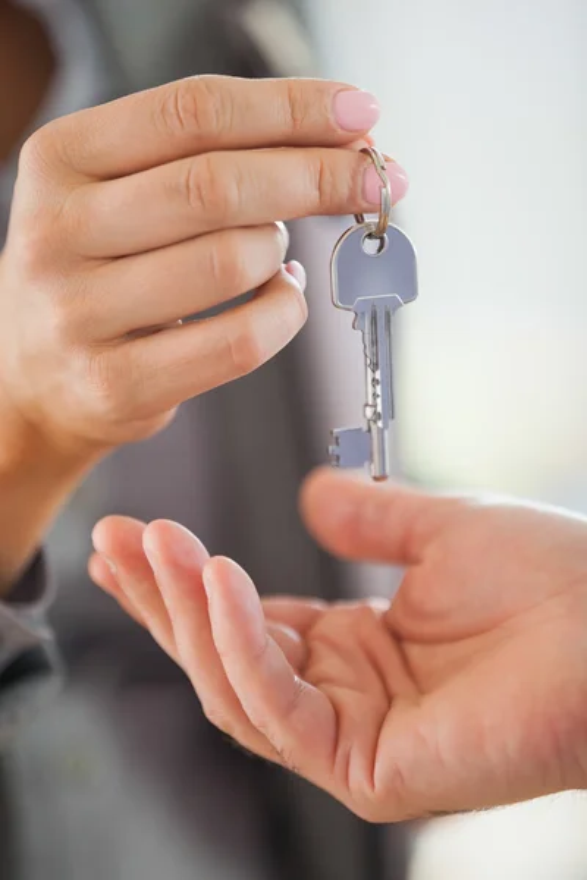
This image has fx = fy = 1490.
Operator: Tell me how far into the scene the silver key at x=374, y=308 sits, measured from the camera. (Unit: inches) Roughly is fine.
Robot: 14 inches
Operator: How far would I have to move to get from the silver key at x=374, y=308 to the metal key ring at x=385, y=194 in a straight line (inches)? Roughly is fine.
Robot: 1 inch
